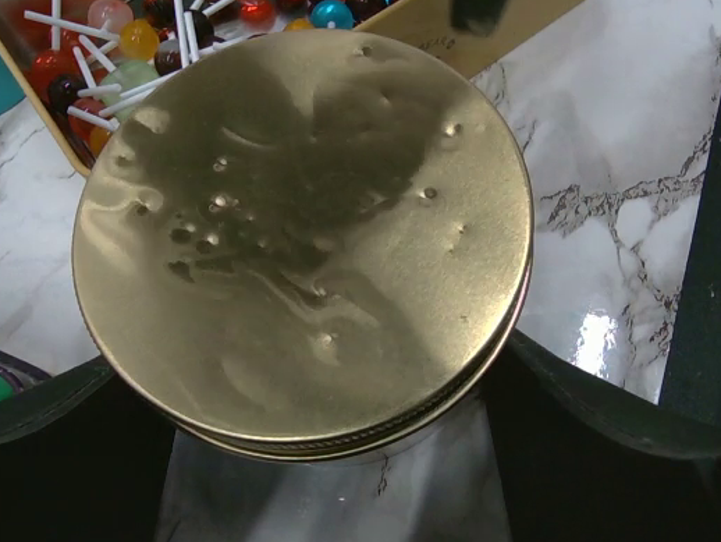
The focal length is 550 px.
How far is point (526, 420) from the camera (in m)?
0.11
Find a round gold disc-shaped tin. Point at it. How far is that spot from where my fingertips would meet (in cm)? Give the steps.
Where the fingertips would meet: at (338, 330), depth ≈ 14.9 cm
Round gold disc-shaped tin: at (304, 230), depth ≈ 9.5 cm
Forward = object depth − fingertip depth = 9.5 − 14.9 = -5.4 cm
Right of the fingertips ≈ -0.4 cm
Down from the fingertips ≈ -2.4 cm
Total distance = √(forward² + right² + down²) = √((-5.4)² + (-0.4)² + (-2.4)²) = 5.9 cm
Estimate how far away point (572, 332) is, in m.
0.15
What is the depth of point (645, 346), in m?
0.15
